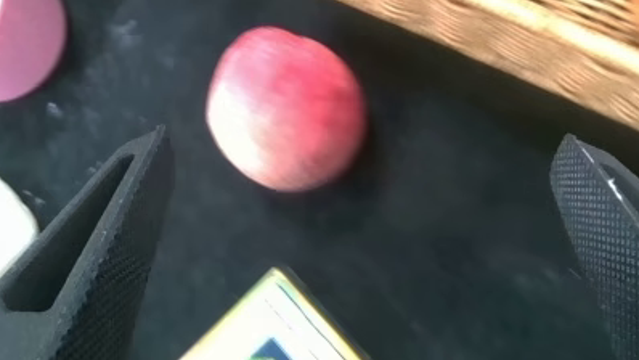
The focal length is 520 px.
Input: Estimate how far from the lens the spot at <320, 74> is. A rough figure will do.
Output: Roughly 9 inches.
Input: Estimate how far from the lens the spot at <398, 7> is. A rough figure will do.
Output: Roughly 10 inches.
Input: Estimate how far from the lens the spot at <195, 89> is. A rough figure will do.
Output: Roughly 11 inches.
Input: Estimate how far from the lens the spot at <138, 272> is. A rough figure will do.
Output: Roughly 4 inches.
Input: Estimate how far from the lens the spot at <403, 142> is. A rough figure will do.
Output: Roughly 10 inches.
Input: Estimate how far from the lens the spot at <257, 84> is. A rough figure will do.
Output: Roughly 8 inches.
